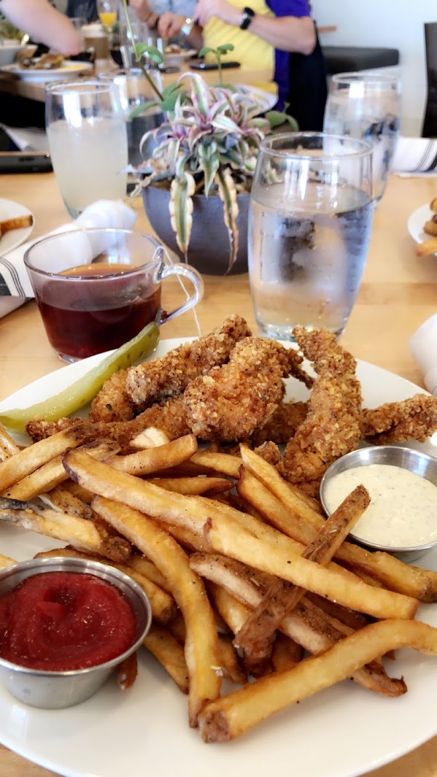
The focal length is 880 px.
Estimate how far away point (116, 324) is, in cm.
52.5
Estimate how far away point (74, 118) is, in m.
0.693
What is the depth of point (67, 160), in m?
0.696
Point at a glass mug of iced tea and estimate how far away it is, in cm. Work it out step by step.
Location: (101, 287)
Edges: (35, 295), (200, 275)
Apparent size = √((200 − 35)² + (295 − 275)²) = 166 px
Real size ≈ 10.0 cm
Depth = focal length × real size ÷ apparent size = 880 × 10.0 ÷ 166 = 53.0 cm
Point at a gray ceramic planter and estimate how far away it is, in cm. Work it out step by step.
Location: (201, 230)
Edges: (142, 197), (246, 256)
Apparent size = √((246 − 142)² + (256 − 197)²) = 120 px
Real size ≈ 8.2 cm
Depth = focal length × real size ÷ apparent size = 880 × 8.2 ÷ 120 = 60.1 cm
